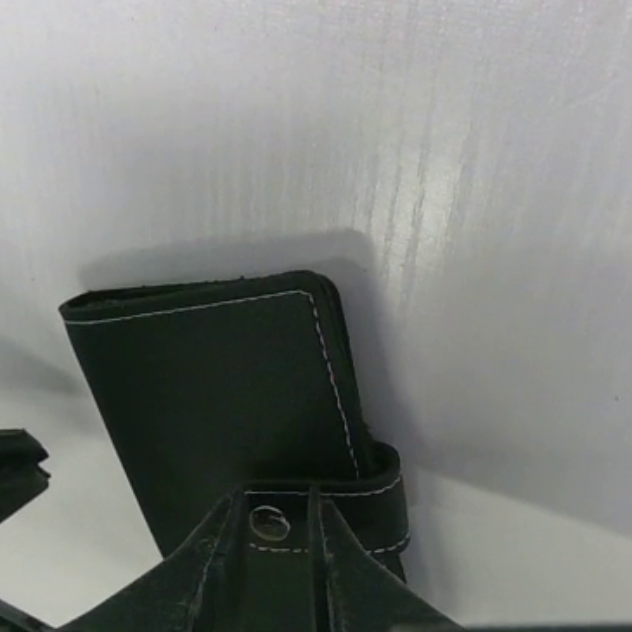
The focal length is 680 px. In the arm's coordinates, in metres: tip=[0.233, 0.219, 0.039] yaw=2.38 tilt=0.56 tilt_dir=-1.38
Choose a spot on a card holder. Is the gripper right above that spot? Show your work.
Card holder: pixel (224, 385)
Going straight down, the gripper lands at: (291, 491)
Error right in the image ~ -0.019 m
Error up in the image ~ 0.021 m
Image right, in the arm's axes = (cos(yaw), sin(yaw)) = (cos(2.38), sin(2.38)) = (-0.724, 0.690)
Image up, in the arm's axes = (-sin(yaw), cos(yaw)) = (-0.690, -0.724)
Move = error right * image right + error up * image up = -0.019 * (-0.724, 0.690) + 0.021 * (-0.690, -0.724) = (-0.001, -0.028) m
Goal = tip + move = (0.233, 0.219) + (-0.001, -0.028) = (0.232, 0.191) m
Distance to move = sqrt((-0.001)**2 + (-0.028)**2) = 0.028 m
Lined up (within 0.02 m)? 0.028 >= 0.02, so no
